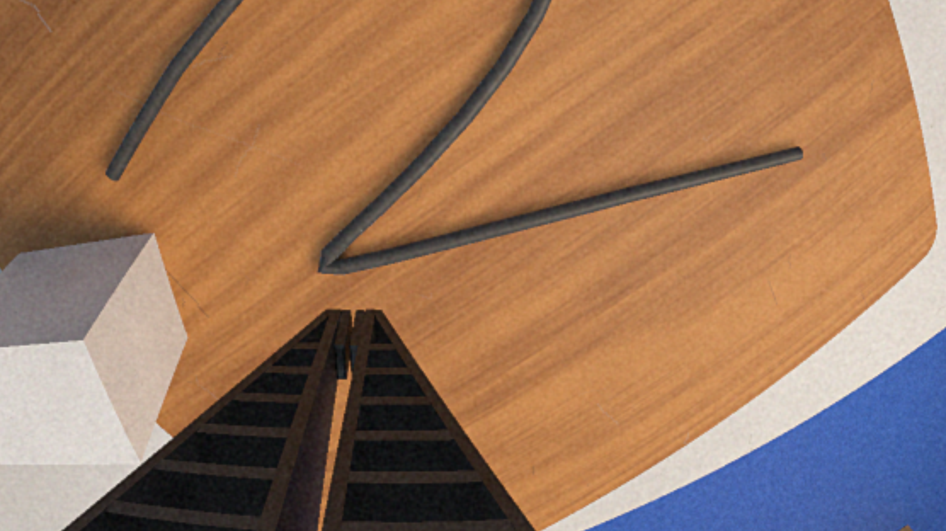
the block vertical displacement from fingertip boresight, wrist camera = down: 0.8 inches
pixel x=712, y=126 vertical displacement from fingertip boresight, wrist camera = up: 0.9 inches
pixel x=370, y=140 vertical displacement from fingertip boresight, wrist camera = up: 0.8 inches
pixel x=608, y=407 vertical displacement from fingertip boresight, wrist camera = down: 4.2 inches
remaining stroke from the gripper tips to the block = 0.5 inches
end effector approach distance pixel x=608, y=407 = 4.1 inches
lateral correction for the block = left
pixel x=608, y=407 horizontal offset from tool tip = right: 3.9 inches
